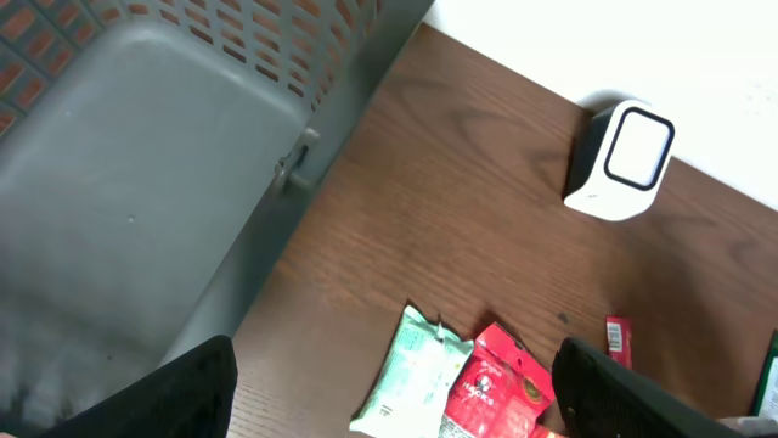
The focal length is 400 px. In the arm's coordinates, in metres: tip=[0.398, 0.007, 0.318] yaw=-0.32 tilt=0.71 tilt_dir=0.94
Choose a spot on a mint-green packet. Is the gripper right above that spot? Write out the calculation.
Mint-green packet: pixel (413, 377)
Where the gripper would land: (309, 317)
Offset right in the picture ≈ 0.102 m
Offset up in the picture ≈ -0.058 m
Picture right, in the arm's axes = (cos(yaw), sin(yaw)) = (cos(-0.32), sin(-0.32)) = (0.949, -0.315)
Picture up, in the arm's axes = (-sin(yaw), cos(yaw)) = (0.315, 0.949)
Move = offset right · picture right + offset up · picture up = 0.102 · (0.949, -0.315) + (-0.058) · (0.315, 0.949) = (0.079, -0.087) m
Goal = tip + move = (0.398, 0.007) + (0.079, -0.087) = (0.477, -0.080) m
Distance to move = √(0.079² + (-0.087)²) = 0.118 m
Lined up (within 0.02 m)? 0.118 ≥ 0.02, so no
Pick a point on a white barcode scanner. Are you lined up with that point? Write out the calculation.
White barcode scanner: pixel (620, 158)
Where the gripper would land: (309, 317)
Offset right in the picture ≈ 0.332 m
Offset up in the picture ≈ 0.175 m
Picture right, in the arm's axes = (cos(yaw), sin(yaw)) = (cos(-0.32), sin(-0.32)) = (0.949, -0.315)
Picture up, in the arm's axes = (-sin(yaw), cos(yaw)) = (0.315, 0.949)
Move = offset right · picture right + offset up · picture up = 0.332 · (0.949, -0.315) + 0.175 · (0.315, 0.949) = (0.370, 0.061) m
Goal = tip + move = (0.398, 0.007) + (0.370, 0.061) = (0.768, 0.068) m
Distance to move = √(0.370² + 0.061²) = 0.375 m
Lined up (within 0.02 m)? 0.375 ≥ 0.02, so no
